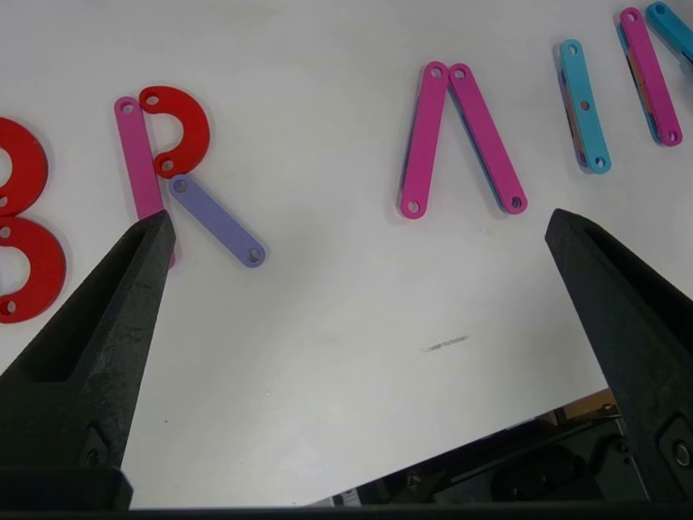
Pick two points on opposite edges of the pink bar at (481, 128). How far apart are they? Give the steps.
Real span: about 13.3 cm
Edge pixels: (454, 64), (518, 213)
Span in pixels = sqrt((518 - 454)^2 + (213 - 64)^2) = 162 px
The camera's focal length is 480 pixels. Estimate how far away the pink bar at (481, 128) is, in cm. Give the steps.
Distance from the camera = focal length * real span / span in pixels = 480 * 13.3 / 162 = 39.4 cm
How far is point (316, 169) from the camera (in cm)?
37.0
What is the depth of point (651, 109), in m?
0.422
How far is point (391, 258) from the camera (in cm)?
36.8
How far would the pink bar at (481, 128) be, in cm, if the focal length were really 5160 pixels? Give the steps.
Distance from the camera = focal length * real span / span in pixels = 5160 * 13.3 / 162 = 423.6 cm
